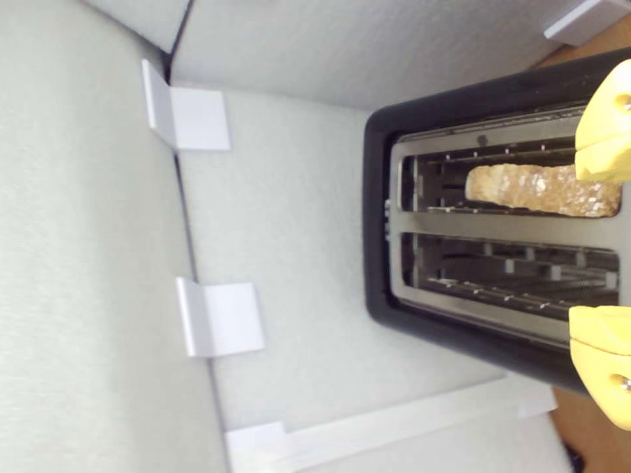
Check whether the spot at pixel (394, 31) lies at a greater depth than the spot at pixel (536, 397). (yes/no) -> No.
Distance, the spot at pixel (330, 213) to the spot at pixel (419, 46)? In inches, please. Answer in a sentence. -> The distance separating the spot at pixel (330, 213) and the spot at pixel (419, 46) is roughly 8.9 inches.
What depth does the camera see the spot at pixel (196, 222) at? In inches, please. Answer in a sentence. -> The range from the camera to the spot at pixel (196, 222) is 22.2 inches.
Would you say the spot at pixel (419, 46) sits under 30 inches away from the camera? (yes/no) -> Yes.
How far into the scene is the spot at pixel (302, 192), counting from the camera? In inches, please. Tell me briefly. -> The depth of the spot at pixel (302, 192) is 24.9 inches.
Find the real distance, not the image one, between the spot at pixel (196, 222) and the spot at pixel (302, 192). In inches, please. Answer in a sentence. -> The spot at pixel (302, 192) lies at a distance from the spot at pixel (196, 222) of about 5.6 inches.
Based on this photo, what's the distance between the spot at pixel (536, 397) and the spot at pixel (394, 31)? In inches, please. Answer in a sentence. -> Taking depth into account, the spot at pixel (536, 397) and the spot at pixel (394, 31) are 19.9 inches apart.
